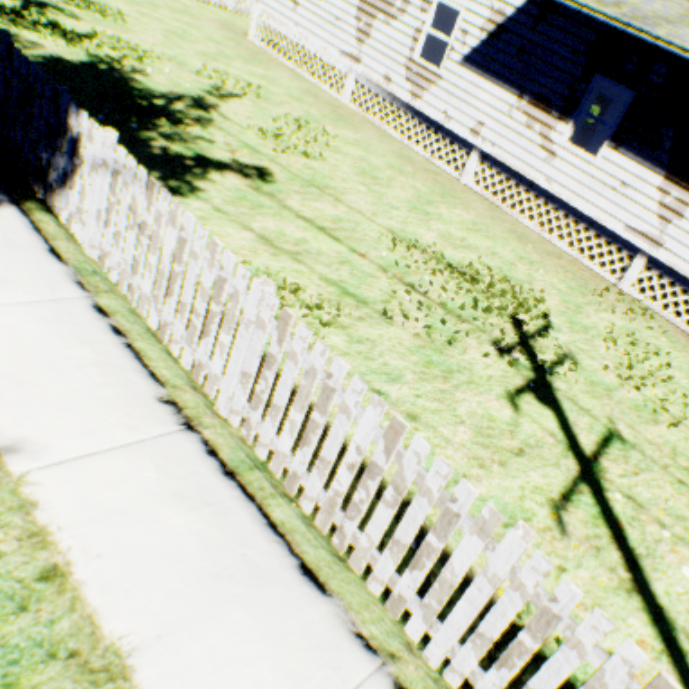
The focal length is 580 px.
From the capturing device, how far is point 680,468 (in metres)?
6.68

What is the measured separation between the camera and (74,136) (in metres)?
6.05

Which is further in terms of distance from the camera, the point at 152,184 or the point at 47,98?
the point at 47,98

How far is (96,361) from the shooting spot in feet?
16.2

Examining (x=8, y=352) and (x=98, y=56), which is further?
(x=98, y=56)

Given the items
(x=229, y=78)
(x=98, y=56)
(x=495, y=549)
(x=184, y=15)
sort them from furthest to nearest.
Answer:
(x=184, y=15), (x=229, y=78), (x=98, y=56), (x=495, y=549)

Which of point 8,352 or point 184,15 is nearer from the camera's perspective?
point 8,352

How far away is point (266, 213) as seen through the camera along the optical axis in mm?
8721

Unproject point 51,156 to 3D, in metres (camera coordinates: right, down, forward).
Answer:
(-2.91, -1.92, 6.48)

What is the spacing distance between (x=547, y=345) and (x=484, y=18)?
9393 millimetres

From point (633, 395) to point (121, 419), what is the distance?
677 centimetres

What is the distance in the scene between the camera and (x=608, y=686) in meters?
2.72

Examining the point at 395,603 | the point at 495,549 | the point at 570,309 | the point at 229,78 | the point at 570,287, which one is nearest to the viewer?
the point at 495,549

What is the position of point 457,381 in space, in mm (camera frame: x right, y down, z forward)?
(1352, 436, 6635)

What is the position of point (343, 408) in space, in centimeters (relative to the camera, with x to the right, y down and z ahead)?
(2, 42, 385)

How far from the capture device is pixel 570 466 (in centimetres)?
596

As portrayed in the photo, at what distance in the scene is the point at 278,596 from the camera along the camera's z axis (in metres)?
3.68

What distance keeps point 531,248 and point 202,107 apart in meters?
7.26

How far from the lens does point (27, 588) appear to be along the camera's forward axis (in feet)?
10.9

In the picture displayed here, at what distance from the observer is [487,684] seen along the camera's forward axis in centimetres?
330

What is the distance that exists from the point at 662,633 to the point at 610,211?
9.78 meters

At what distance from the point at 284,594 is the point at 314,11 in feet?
58.8

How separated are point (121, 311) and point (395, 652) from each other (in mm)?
3730
